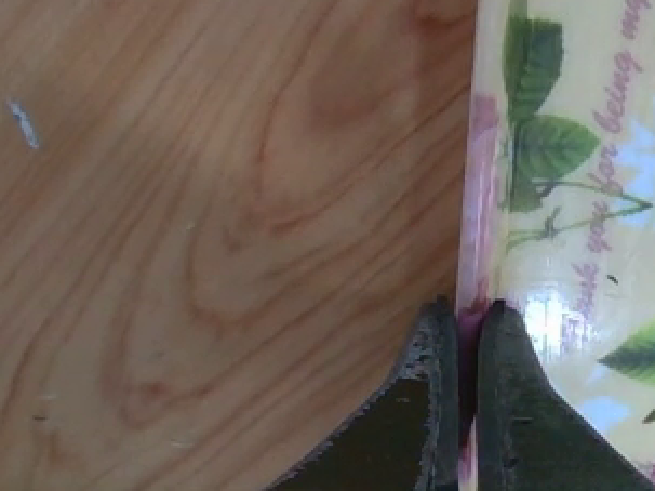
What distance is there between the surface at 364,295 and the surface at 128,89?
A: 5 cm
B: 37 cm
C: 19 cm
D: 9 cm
A: 5 cm
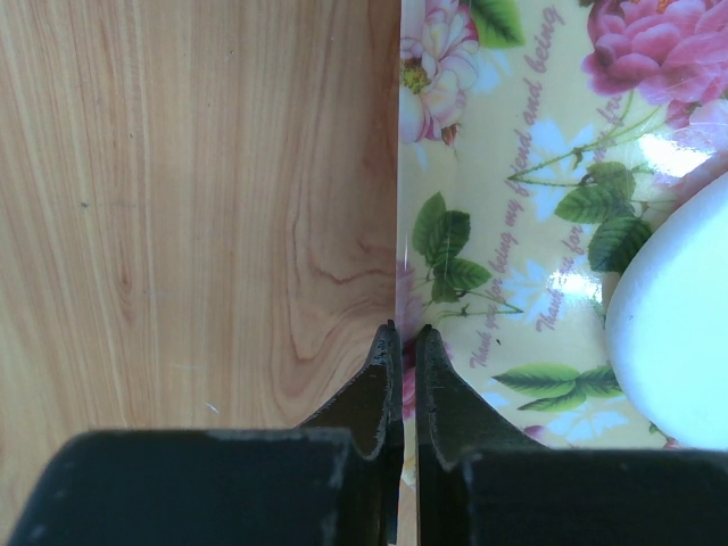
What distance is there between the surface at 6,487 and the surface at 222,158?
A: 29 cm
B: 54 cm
A: 29 cm
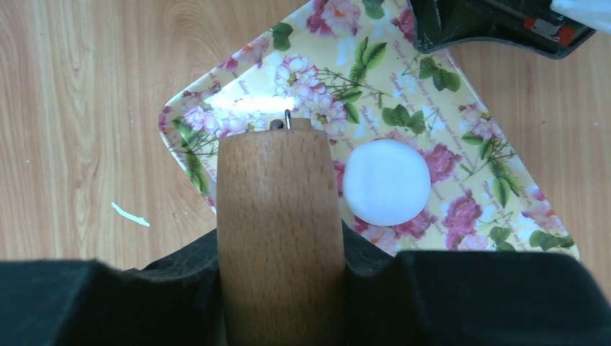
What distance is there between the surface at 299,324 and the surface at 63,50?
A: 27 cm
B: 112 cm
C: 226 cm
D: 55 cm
A: 27 cm
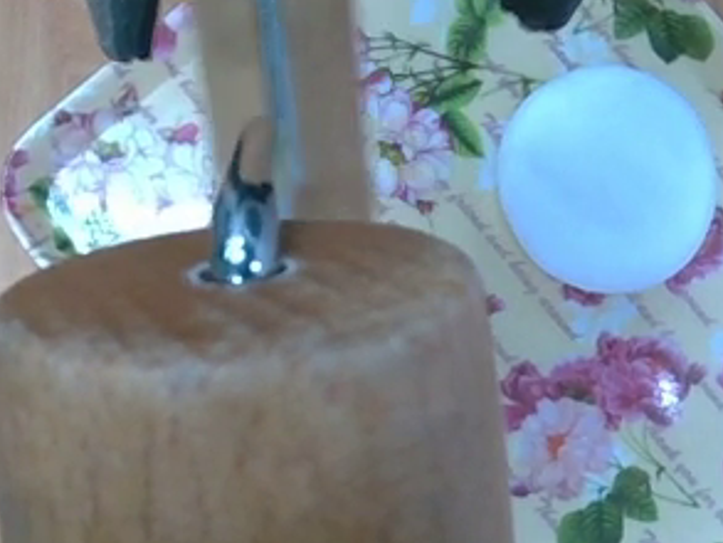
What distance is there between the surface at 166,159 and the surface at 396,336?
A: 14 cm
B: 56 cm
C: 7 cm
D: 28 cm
D: 28 cm
